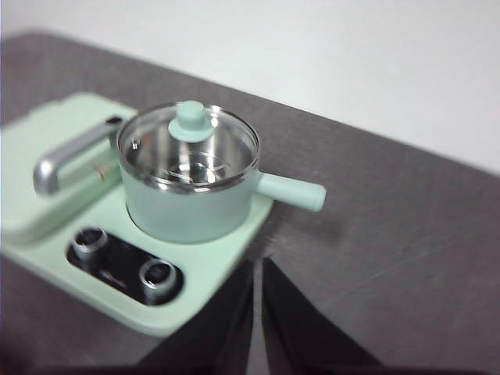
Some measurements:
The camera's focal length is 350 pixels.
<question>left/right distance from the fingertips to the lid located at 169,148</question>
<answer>left: 10.8 cm</answer>
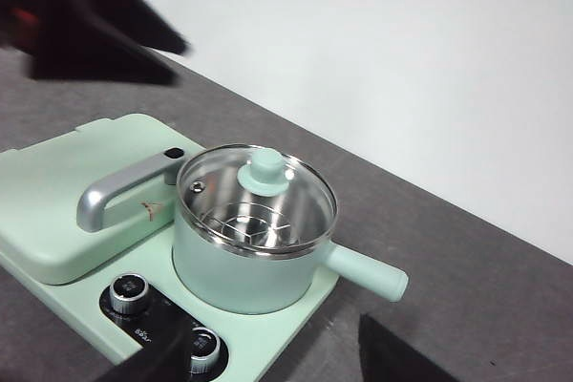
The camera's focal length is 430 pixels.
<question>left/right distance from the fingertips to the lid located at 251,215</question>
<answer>left: 2.6 cm</answer>
